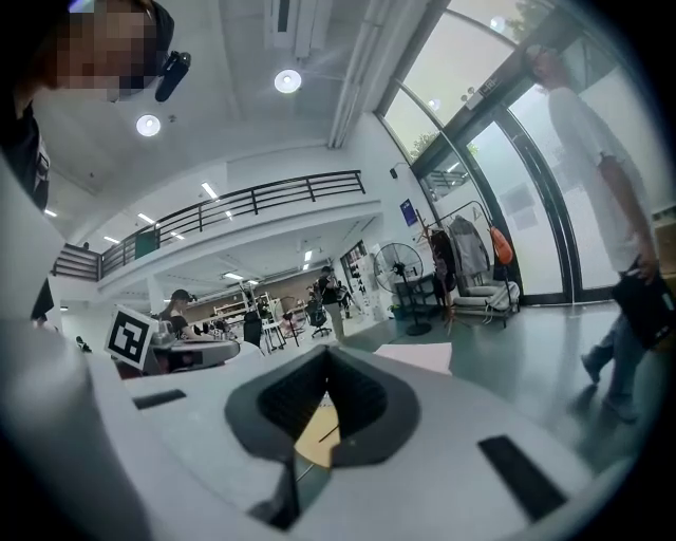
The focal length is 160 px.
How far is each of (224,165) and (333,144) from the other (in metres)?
2.903

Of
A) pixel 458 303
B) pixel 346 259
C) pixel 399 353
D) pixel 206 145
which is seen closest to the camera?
pixel 399 353

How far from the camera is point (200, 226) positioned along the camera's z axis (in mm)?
2665

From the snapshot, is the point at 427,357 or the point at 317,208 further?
the point at 317,208

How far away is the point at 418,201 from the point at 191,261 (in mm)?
4254

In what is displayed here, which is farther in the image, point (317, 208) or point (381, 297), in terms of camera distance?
point (381, 297)

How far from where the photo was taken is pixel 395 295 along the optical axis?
10.015 ft

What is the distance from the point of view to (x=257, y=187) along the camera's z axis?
9.955ft

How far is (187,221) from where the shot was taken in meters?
2.650

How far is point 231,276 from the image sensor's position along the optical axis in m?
4.323

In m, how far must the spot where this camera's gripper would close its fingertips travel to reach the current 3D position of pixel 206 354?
0.190

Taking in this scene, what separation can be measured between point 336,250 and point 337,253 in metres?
0.097

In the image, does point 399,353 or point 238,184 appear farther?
point 238,184

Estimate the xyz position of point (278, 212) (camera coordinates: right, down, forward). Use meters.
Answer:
(-0.973, -1.048, 2.807)

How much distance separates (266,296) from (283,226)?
2.885m

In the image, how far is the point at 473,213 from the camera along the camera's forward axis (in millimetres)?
1599

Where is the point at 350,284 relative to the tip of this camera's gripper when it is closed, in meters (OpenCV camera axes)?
(0.697, 0.502, 5.479)

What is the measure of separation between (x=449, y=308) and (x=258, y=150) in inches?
194.97

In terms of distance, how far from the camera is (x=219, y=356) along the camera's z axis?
185 mm

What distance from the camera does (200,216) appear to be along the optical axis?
2686 millimetres

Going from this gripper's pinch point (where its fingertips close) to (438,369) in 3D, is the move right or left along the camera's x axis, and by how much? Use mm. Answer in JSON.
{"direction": "right", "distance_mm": 342}

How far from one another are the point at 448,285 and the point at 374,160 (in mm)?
2901

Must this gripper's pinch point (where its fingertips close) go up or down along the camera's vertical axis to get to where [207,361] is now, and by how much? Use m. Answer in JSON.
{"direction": "down", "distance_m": 0.077}

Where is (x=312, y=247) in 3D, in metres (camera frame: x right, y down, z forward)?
(-0.577, -0.667, 4.930)

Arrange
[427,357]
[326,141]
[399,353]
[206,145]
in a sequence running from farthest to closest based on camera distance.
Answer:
[326,141]
[206,145]
[399,353]
[427,357]

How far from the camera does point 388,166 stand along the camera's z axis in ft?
8.945

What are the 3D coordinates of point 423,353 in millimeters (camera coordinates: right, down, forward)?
(349, 318, 512)
